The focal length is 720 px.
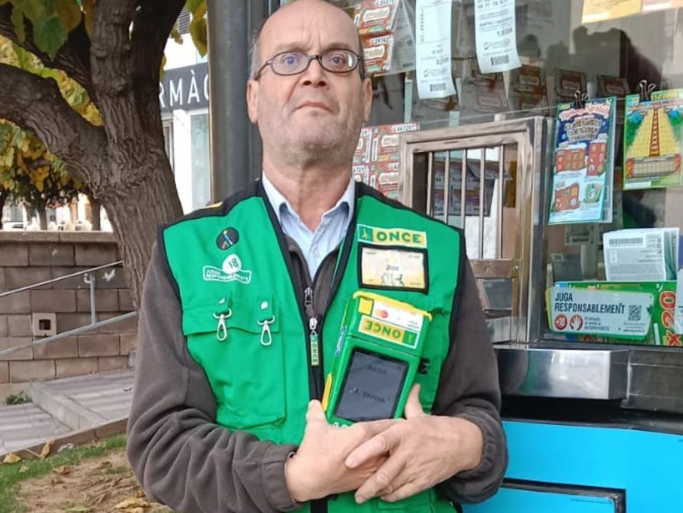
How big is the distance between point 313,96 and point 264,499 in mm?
747

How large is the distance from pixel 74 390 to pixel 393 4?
19.5 ft

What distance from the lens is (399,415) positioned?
1.24 metres

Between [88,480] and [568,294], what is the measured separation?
3768 millimetres

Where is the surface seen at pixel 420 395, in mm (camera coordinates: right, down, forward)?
(149, 263, 1371)

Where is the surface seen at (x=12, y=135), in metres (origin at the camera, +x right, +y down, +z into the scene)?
(-5.04, -1.85, 10.94)

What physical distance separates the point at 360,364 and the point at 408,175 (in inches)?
42.8

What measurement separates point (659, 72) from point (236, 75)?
1158mm

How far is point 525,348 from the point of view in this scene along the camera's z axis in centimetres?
185

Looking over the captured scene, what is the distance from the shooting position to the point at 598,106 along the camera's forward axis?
197 centimetres

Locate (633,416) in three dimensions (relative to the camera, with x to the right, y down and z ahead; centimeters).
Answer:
(70, 39, 176)

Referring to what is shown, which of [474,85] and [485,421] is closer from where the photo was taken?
[485,421]

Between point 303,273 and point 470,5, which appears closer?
point 303,273

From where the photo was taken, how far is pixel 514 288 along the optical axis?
2017 millimetres

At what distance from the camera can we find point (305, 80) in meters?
1.41

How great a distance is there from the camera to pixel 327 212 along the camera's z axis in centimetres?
146

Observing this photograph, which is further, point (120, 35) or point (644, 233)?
point (120, 35)

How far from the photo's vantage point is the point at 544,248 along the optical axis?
2.00 m

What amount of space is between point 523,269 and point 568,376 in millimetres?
363

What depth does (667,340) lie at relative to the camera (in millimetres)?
1844

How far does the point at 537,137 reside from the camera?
194cm

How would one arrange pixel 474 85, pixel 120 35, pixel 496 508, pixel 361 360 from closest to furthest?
pixel 361 360 < pixel 496 508 < pixel 474 85 < pixel 120 35

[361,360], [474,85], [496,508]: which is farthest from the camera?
[474,85]
